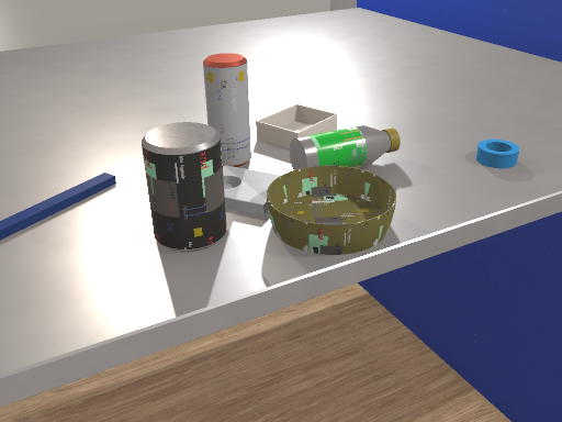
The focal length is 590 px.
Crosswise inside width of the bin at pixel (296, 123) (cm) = 7.1cm
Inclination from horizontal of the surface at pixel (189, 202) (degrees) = 90°
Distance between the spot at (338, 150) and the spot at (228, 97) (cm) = 14.5cm
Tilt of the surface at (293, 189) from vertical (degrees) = 10°
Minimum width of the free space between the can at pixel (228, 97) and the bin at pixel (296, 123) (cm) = 5.0cm
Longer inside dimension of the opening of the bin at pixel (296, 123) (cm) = 8.9cm
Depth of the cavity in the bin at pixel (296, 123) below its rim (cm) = 2.5cm
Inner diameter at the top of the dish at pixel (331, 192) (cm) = 13.1cm
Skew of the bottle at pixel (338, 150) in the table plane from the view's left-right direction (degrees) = 24°
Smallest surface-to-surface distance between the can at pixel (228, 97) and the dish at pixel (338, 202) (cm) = 11.1cm
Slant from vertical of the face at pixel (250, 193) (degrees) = 90°
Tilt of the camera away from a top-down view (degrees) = 61°
